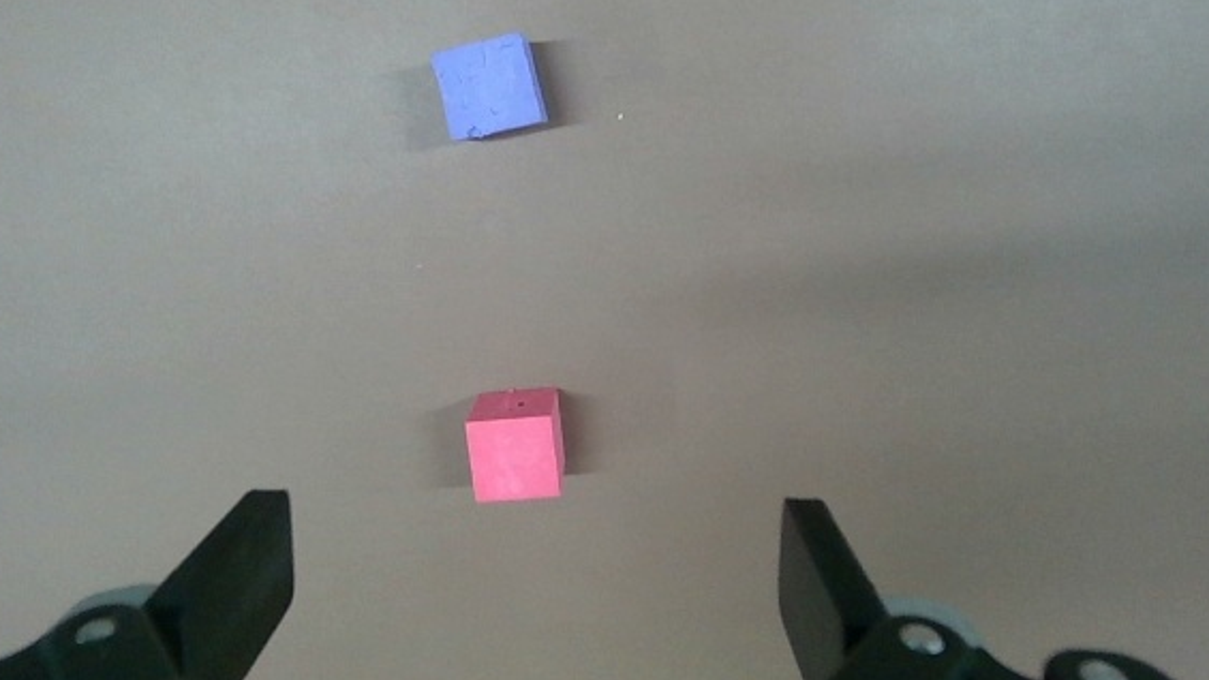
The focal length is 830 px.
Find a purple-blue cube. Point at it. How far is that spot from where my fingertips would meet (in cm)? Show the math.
Where the fingertips would meet: at (538, 544), depth ≈ 16.4 cm
Purple-blue cube: at (486, 78), depth ≈ 54.3 cm
Ahead = object depth - fingertip depth = 54.3 - 16.4 = 37.9 cm
Right of the fingertips ≈ -5.8 cm
Down from the fingertips ≈ -16.3 cm
Total distance = √(ahead² + right² + down²) = √(37.9² + (-5.8)² + (-16.3)²) = 41.7 cm
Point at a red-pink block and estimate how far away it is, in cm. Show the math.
Pixel: (514, 441)
Opposite edges: (511, 390), (519, 498)
Apparent span = √((519 - 511)² + (498 - 390)²) = 108 px
Real span ≈ 7.7 cm
Depth = focal length × real span / apparent span = 830 × 7.7 / 108 = 59.2 cm
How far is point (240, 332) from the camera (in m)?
0.624
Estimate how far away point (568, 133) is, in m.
0.600
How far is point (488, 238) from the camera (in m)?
0.611
